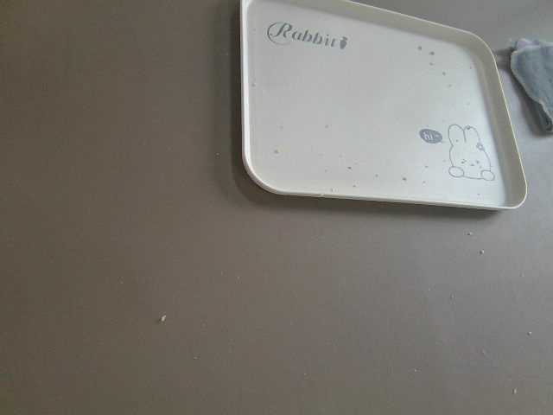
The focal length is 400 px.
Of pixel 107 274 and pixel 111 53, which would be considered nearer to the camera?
pixel 107 274

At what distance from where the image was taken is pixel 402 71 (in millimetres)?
431

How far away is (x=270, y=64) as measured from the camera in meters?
0.38

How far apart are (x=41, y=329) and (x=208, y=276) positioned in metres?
0.11

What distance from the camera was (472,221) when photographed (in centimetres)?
39.9

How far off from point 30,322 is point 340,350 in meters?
0.22

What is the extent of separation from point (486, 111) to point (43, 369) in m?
0.48

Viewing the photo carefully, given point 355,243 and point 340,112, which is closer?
point 355,243

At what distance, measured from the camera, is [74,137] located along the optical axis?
11.78 inches

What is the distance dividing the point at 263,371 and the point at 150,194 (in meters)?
0.15

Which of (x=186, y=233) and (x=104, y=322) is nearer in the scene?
(x=104, y=322)

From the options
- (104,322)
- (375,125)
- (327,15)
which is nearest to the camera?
(104,322)

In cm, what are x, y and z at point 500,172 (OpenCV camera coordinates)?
(24.0, -4.0, 43.1)

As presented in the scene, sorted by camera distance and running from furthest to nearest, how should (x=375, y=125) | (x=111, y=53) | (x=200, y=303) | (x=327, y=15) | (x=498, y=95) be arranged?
(x=498, y=95)
(x=327, y=15)
(x=375, y=125)
(x=111, y=53)
(x=200, y=303)

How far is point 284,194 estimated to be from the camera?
332mm

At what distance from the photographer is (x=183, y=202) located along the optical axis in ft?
1.02

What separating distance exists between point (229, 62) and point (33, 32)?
0.515 feet

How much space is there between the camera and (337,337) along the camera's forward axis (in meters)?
0.32

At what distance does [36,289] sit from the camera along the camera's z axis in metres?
0.26

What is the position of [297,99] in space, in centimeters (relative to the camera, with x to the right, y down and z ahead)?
(1.9, -10.2, 37.4)

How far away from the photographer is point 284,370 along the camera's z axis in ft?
0.97

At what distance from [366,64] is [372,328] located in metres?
0.26

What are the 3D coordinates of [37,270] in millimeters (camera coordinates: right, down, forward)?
(-158, 40, 265)
